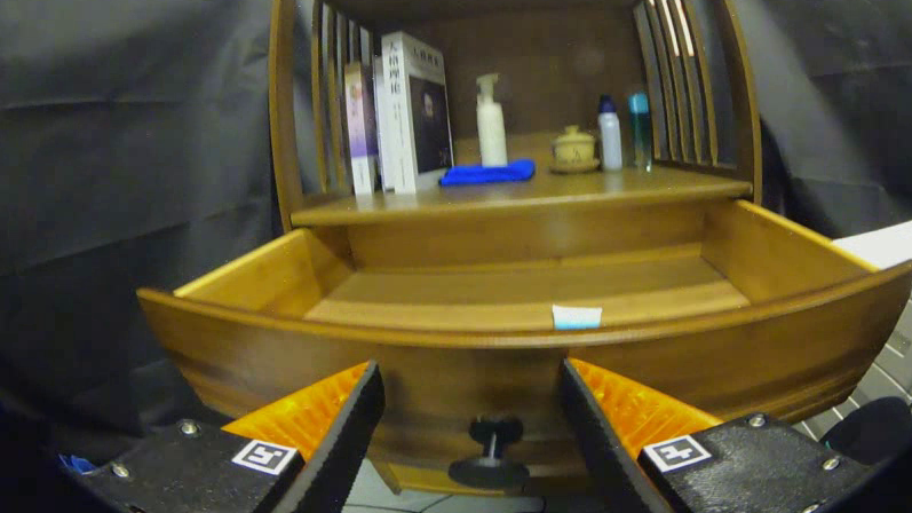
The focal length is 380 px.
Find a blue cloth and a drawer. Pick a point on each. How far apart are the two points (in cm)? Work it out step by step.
Blue cloth: pixel (486, 173), depth ≈ 56.8 cm
Drawer: pixel (526, 348), depth ≈ 14.0 cm
Gap across the image ≈ 12.6 cm
Depth gap = 56.8 − 14.0 = 42.8 cm
Total distance = √(gap across the image² + depth gap²) = √(12.6² + 42.8²) = 44.6 cm
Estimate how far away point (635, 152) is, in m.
0.568
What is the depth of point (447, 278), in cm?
45.3
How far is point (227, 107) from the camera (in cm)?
87.5
